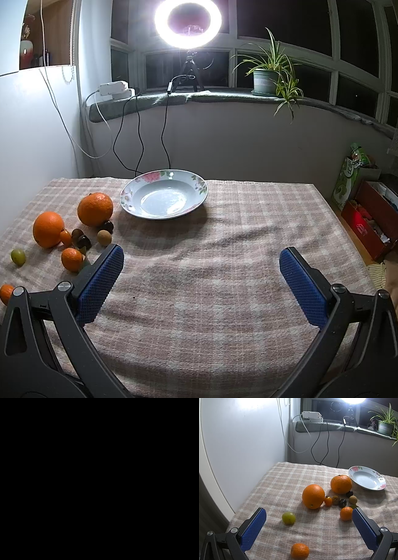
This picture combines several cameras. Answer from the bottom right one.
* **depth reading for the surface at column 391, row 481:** 36.7 centimetres
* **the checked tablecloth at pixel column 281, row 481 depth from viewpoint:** 40.1 centimetres
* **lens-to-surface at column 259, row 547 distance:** 19.0 centimetres
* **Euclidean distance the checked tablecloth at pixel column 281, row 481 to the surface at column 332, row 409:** 134.8 centimetres
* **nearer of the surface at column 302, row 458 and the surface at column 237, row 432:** the surface at column 237, row 432
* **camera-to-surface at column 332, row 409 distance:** 115.2 centimetres
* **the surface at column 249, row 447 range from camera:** 33.9 centimetres
